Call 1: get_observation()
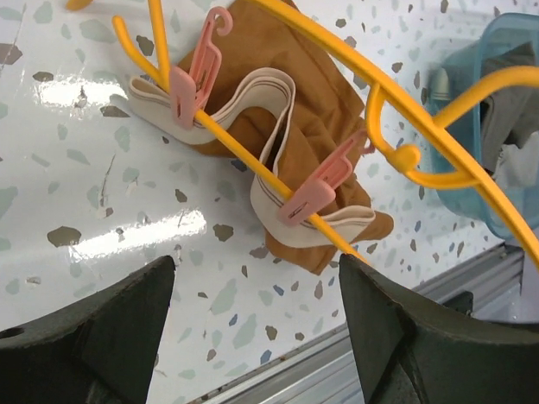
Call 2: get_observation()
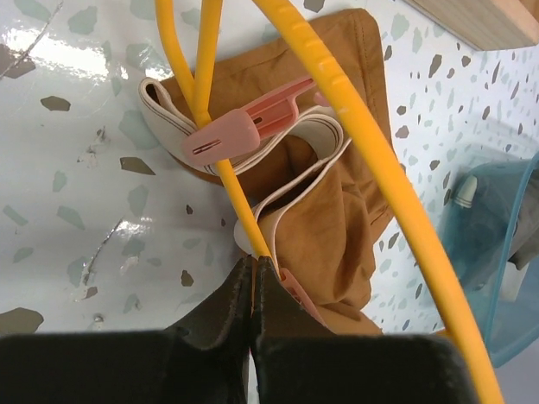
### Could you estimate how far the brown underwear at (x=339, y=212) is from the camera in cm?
In camera coordinates, the brown underwear at (x=339, y=212) has a depth of 21.7 cm.

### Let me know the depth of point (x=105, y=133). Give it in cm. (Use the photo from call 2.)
Relative to the camera, point (x=105, y=133) sits at a depth of 15.8 cm.

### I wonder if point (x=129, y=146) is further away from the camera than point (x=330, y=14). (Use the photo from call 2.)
no

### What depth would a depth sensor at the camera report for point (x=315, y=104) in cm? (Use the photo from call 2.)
The scene depth at point (x=315, y=104) is 18.7 cm.

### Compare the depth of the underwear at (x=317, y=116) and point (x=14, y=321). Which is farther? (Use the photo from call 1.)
Of the pair the underwear at (x=317, y=116) and point (x=14, y=321), the one farther out is the underwear at (x=317, y=116).

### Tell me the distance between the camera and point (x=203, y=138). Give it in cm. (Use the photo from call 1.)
The distance between the lens and point (x=203, y=138) is 23.7 cm.

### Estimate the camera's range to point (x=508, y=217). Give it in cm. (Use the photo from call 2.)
The distance between the lens and point (x=508, y=217) is 31.8 cm.

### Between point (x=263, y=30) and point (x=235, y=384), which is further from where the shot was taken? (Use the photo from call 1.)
Seen from the camera, of point (x=235, y=384) and point (x=263, y=30) the further one is point (x=235, y=384).

